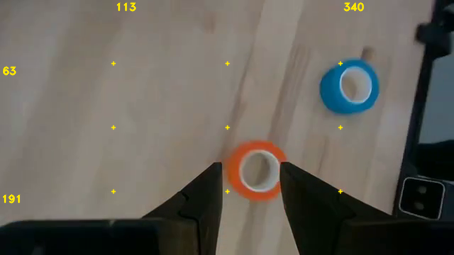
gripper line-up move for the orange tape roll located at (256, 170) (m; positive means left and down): (-0.020, +0.076)
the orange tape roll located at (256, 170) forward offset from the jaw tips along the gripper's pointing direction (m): 0.132
